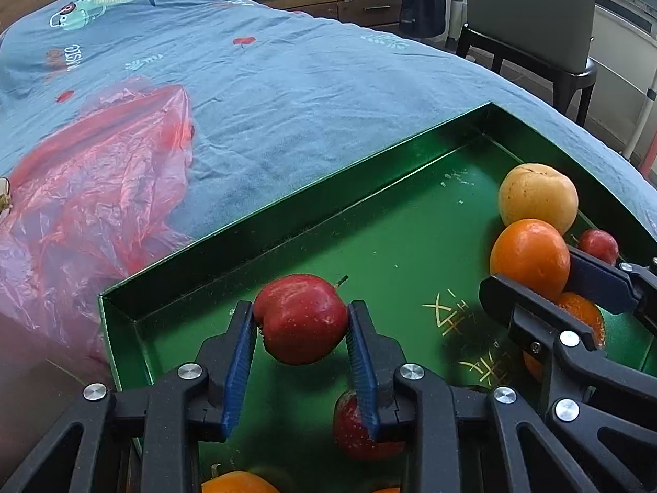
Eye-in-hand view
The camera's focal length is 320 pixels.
gripper opening for the red apple: 1.2 in
